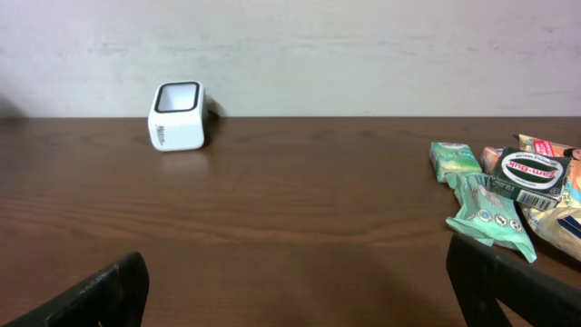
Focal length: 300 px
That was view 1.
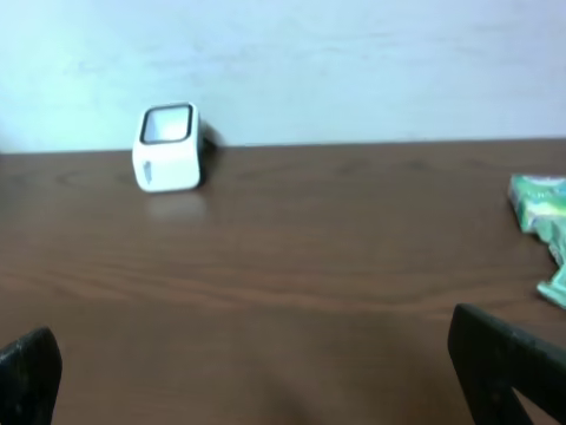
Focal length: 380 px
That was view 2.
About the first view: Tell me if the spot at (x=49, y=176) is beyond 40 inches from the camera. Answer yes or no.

no

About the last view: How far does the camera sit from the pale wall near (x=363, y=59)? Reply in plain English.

20.4 inches, roughly.

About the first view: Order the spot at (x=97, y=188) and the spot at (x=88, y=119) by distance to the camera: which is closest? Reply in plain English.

The spot at (x=97, y=188) sits closer.

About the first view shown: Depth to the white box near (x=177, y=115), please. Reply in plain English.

The white box near (x=177, y=115) sits about 18.8 inches away.

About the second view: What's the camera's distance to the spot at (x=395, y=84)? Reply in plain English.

21.0 inches from the camera.

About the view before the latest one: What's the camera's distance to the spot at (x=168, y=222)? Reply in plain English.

Maybe 14.1 inches.

